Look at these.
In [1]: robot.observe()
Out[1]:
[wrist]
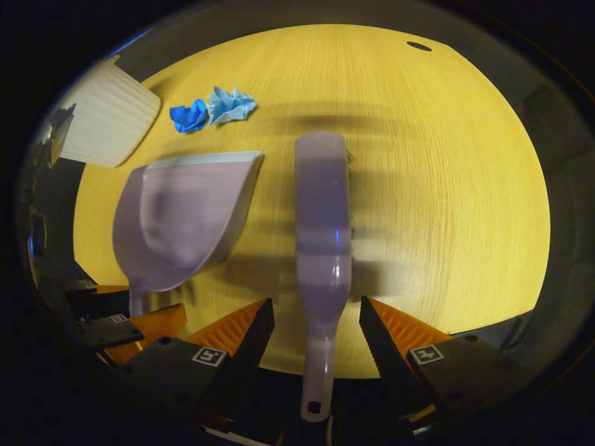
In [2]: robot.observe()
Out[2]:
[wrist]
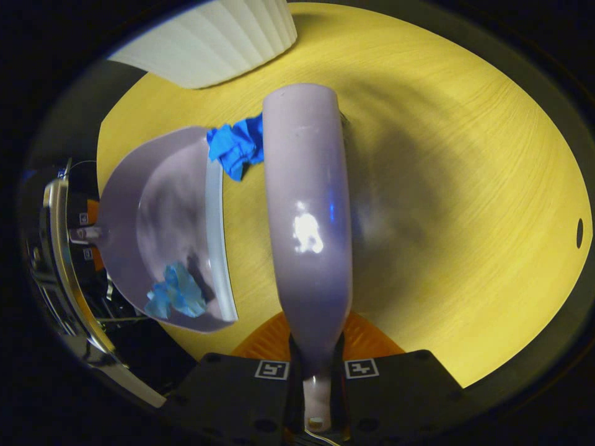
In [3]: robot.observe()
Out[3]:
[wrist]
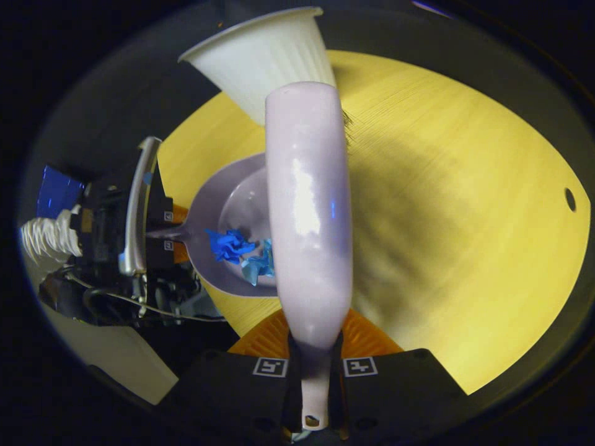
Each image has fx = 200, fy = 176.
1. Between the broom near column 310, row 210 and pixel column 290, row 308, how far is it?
2.0 inches
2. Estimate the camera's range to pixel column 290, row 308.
The camera is 3.3 inches from pixel column 290, row 308.
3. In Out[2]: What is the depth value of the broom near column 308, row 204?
2.9 inches.
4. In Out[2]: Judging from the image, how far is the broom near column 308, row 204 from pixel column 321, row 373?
They're about 4.0 inches apart.
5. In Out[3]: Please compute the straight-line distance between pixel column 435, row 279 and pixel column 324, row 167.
Best guess: 9.3 inches.
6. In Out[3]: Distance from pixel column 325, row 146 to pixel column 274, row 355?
I'd say 4.2 inches.
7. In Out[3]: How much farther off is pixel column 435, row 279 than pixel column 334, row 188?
Pixel column 435, row 279 sits 5.0 inches further back.
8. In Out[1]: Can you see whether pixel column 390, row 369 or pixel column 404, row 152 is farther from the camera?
Probably pixel column 404, row 152.
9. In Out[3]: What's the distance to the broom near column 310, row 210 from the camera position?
3.0 inches or so.
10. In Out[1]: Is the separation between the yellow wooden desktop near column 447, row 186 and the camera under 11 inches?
Yes.
